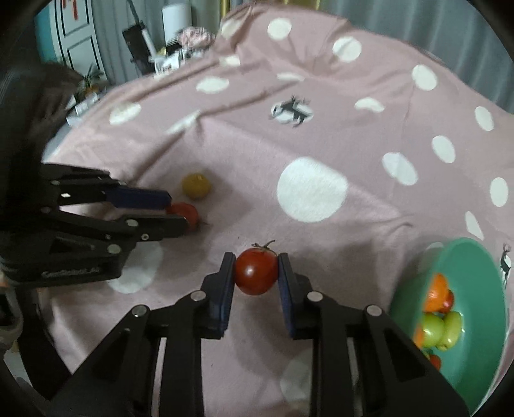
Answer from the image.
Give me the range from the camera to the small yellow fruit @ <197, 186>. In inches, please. 7.4 in.
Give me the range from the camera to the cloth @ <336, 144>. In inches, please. 10.1 in.
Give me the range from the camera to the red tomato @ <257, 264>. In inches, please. 4.0 in.
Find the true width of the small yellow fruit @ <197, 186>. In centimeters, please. 2.9 cm.
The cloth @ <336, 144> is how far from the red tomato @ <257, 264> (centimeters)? 22.7 cm.
